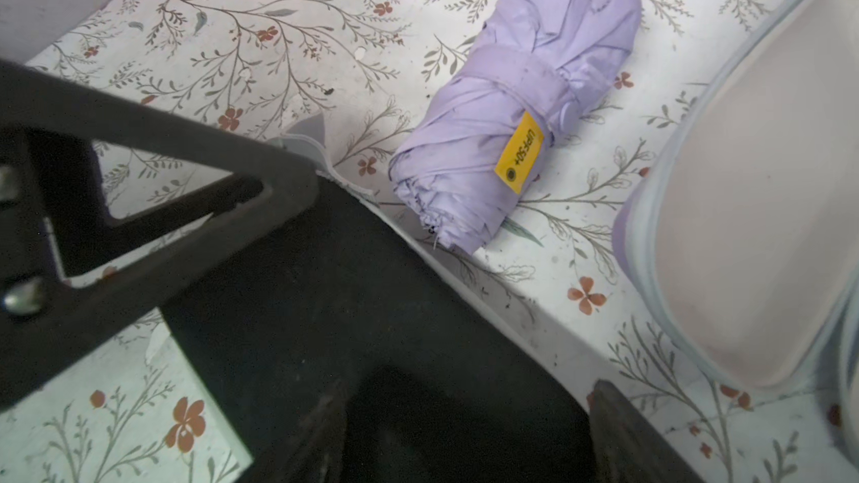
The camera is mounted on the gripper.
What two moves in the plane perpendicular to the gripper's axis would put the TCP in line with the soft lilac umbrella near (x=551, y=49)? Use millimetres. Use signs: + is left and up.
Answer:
[-35, 79]
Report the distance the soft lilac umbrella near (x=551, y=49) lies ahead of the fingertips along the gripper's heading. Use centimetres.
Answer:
10.0
